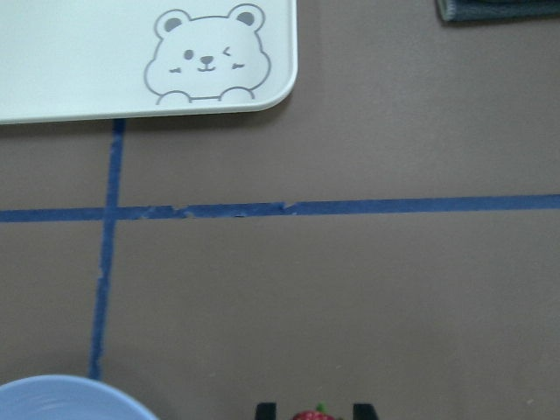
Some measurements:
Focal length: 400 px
Along the viewing direction, how far away is the surface at (100, 66)? 32.8 centimetres.
How far is the surface at (100, 66) from the surface at (183, 243)? 16.5 centimetres.
is the camera less than 10 centimetres away from the surface at (183, 243) No.
Work out how far the surface at (188, 154) is from the camera's viewpoint. 30.8 centimetres.
